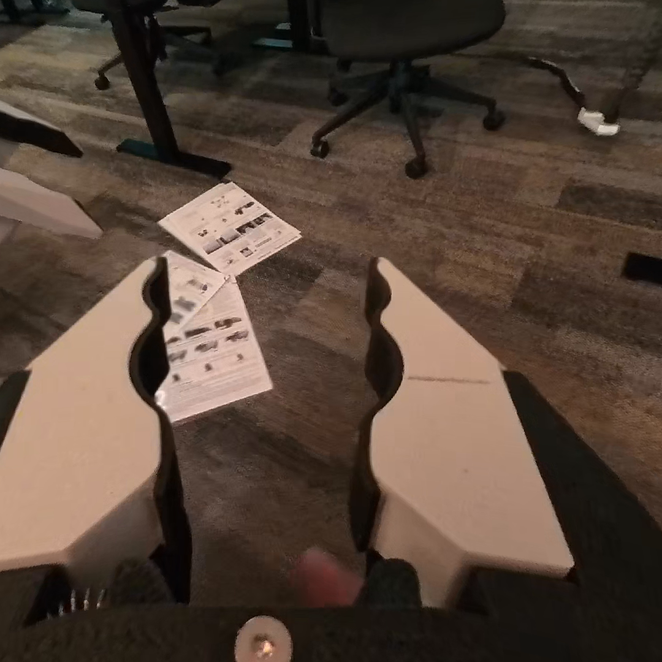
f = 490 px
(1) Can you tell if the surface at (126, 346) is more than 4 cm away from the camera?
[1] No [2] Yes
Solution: 2
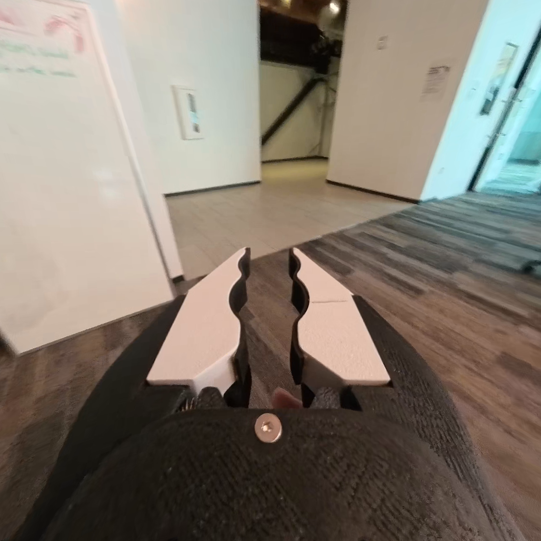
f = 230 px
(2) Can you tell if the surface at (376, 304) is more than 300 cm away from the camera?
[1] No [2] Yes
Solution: 1
